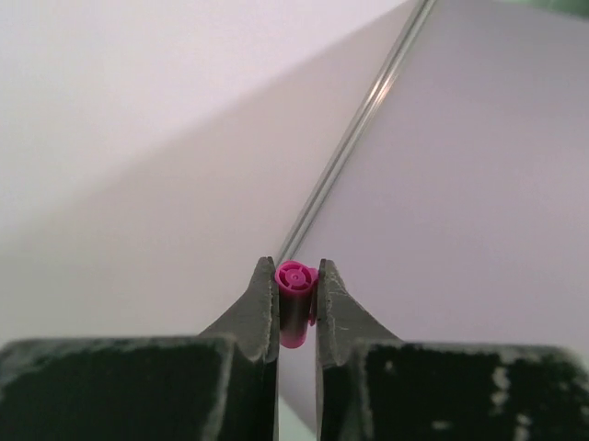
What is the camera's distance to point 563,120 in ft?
2.235

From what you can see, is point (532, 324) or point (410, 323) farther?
point (410, 323)

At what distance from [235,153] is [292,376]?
538mm

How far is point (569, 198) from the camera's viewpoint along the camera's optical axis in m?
0.658

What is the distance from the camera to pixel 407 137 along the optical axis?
0.843m

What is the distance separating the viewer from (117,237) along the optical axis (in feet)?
2.003

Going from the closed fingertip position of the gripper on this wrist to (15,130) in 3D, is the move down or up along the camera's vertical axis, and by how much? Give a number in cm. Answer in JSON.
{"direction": "up", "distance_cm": 11.8}

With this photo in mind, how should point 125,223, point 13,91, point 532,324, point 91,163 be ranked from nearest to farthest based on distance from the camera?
point 13,91, point 91,163, point 125,223, point 532,324

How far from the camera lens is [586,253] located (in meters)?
0.633

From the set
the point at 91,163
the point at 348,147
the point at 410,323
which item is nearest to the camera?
the point at 91,163

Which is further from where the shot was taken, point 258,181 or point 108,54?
point 258,181

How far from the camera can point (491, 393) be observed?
0.103 feet

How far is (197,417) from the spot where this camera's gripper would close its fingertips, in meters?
0.116

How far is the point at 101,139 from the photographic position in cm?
52.0

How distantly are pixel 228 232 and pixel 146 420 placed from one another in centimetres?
76.6

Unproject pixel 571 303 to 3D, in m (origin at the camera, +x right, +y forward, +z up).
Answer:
(0.459, 0.634, -0.138)

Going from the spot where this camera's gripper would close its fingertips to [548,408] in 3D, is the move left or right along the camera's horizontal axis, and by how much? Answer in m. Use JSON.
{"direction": "right", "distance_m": 0.018}

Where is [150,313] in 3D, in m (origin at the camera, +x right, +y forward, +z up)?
(-0.267, 0.743, -0.174)

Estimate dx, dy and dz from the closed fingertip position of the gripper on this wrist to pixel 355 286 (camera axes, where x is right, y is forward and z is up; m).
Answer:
(0.131, 0.708, -0.125)

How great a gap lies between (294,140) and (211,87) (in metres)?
0.232

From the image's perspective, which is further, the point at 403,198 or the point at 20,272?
the point at 403,198

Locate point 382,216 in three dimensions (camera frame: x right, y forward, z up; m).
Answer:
(0.190, 0.845, 0.009)

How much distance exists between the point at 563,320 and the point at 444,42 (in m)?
0.592

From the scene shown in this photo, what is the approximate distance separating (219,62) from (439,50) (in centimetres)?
50.6

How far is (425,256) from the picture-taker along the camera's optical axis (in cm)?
78.0

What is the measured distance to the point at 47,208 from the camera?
0.515 meters

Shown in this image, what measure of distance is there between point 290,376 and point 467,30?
0.851m
